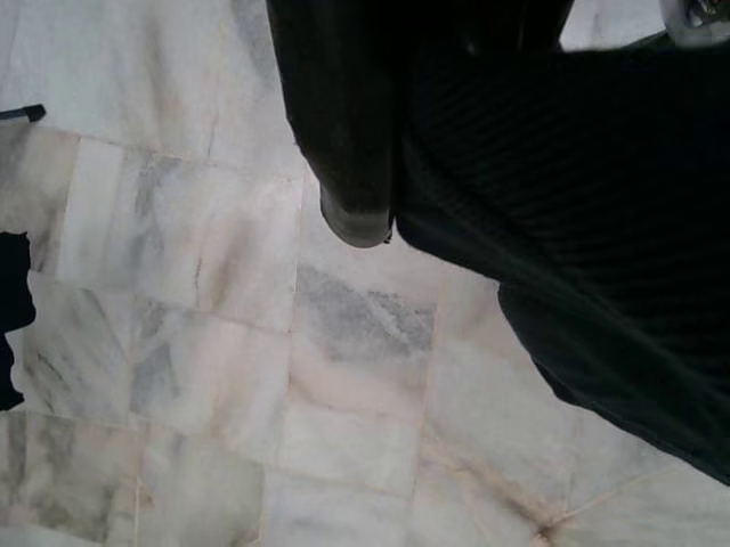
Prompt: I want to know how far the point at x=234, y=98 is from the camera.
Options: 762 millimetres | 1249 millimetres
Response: 762 millimetres

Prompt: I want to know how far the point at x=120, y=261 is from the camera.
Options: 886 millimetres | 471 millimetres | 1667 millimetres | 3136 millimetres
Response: 886 millimetres

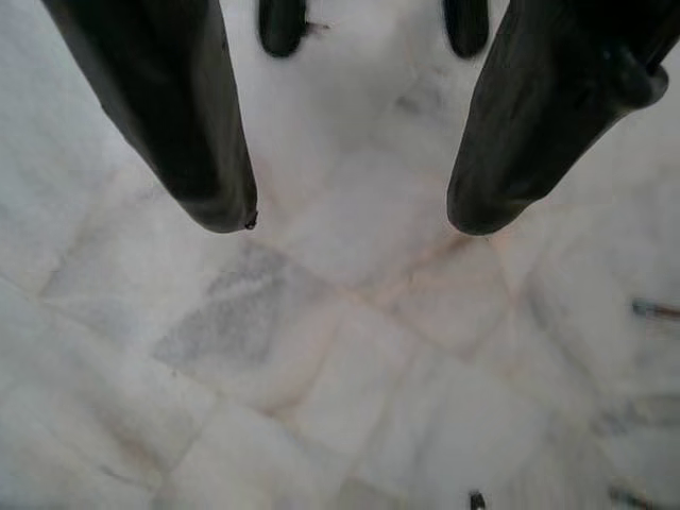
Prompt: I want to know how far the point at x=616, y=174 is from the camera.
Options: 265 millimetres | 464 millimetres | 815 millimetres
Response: 815 millimetres

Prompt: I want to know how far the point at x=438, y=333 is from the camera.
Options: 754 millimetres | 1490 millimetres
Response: 754 millimetres

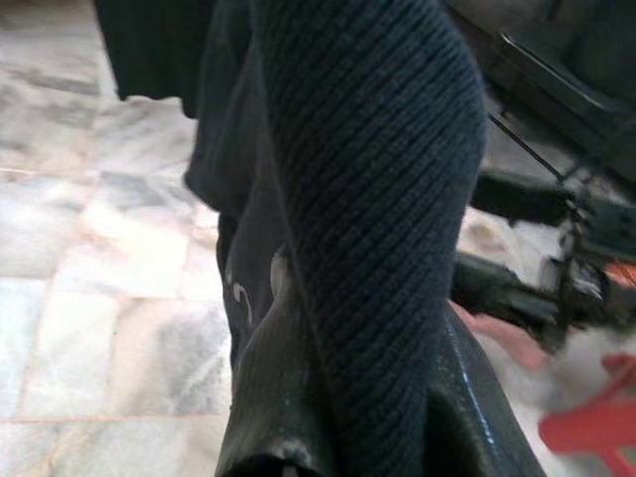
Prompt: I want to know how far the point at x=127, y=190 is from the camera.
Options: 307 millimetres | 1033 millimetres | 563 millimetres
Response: 1033 millimetres

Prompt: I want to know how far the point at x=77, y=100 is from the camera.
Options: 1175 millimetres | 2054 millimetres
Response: 1175 millimetres

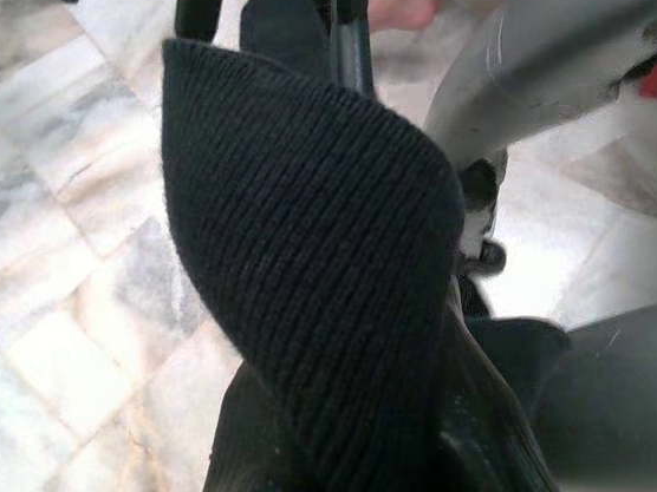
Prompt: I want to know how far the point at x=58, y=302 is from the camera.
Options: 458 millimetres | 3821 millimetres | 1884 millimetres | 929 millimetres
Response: 929 millimetres

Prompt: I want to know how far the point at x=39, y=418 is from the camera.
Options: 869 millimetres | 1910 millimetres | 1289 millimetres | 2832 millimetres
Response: 869 millimetres

